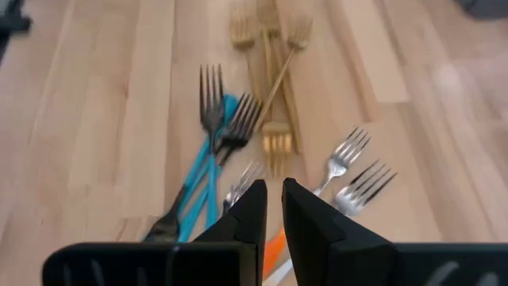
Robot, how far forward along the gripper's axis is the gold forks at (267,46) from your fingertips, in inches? 9.5in
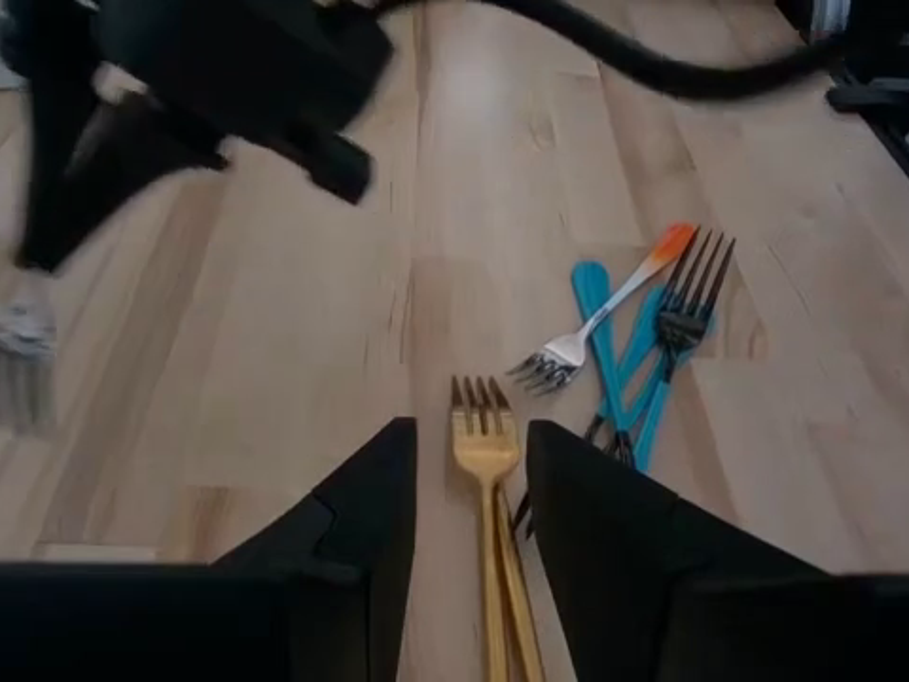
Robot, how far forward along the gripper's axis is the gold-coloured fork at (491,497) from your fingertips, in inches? 4.5in
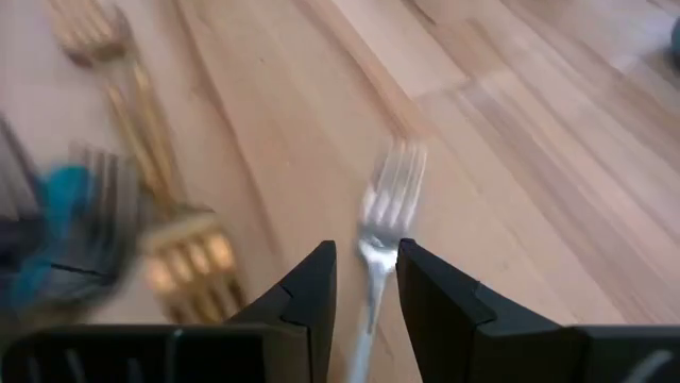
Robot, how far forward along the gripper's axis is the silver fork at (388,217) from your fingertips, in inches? 1.6in
